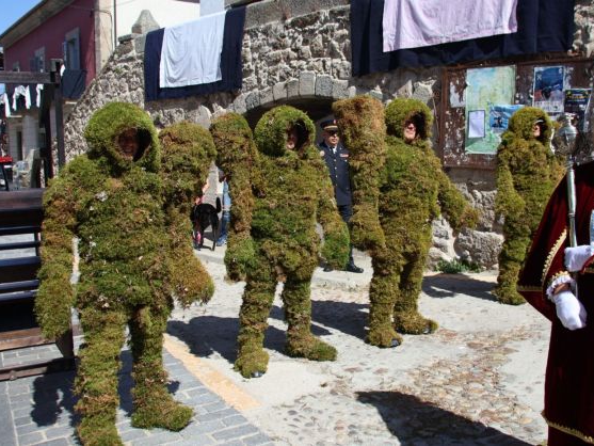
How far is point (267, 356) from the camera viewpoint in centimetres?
498

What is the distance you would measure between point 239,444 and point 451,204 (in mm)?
3187

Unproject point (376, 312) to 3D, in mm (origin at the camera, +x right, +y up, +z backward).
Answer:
(723, -804, -5476)

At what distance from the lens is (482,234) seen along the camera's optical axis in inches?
341

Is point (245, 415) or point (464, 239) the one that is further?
point (464, 239)

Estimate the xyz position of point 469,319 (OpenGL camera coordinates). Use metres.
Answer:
(1.84, -1.03, -6.43)

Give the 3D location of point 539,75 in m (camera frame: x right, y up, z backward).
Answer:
(3.10, 1.89, -7.72)

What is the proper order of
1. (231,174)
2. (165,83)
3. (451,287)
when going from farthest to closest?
1. (165,83)
2. (451,287)
3. (231,174)

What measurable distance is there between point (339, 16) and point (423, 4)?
171 cm

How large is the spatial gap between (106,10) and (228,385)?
18.5 metres

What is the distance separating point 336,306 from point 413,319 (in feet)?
4.83

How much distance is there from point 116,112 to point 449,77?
6095 mm

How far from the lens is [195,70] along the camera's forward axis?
13.0 m

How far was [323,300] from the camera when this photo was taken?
752 centimetres

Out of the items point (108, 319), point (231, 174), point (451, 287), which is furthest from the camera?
point (451, 287)

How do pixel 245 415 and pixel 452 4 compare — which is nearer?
pixel 245 415

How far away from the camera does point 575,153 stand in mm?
2832

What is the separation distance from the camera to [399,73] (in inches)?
364

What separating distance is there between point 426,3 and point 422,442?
677 cm

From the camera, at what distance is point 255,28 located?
1176cm

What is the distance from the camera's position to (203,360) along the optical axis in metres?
5.39

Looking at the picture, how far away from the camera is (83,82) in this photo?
21.8 m

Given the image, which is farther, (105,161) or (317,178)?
(317,178)
